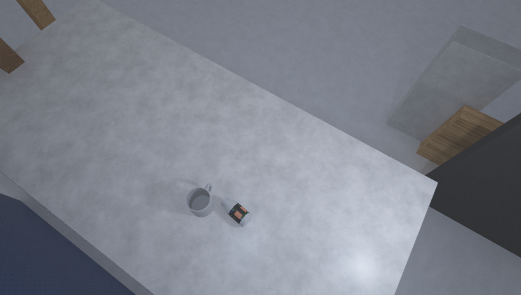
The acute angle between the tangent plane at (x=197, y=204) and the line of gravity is 90 degrees.
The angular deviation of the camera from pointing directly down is 26 degrees.
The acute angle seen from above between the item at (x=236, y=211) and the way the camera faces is 52 degrees.
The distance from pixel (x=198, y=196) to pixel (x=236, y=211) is 15.1 centimeters.
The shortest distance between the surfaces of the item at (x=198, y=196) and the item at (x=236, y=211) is 2.6 centimeters.
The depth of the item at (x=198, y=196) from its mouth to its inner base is 7.9 centimeters.
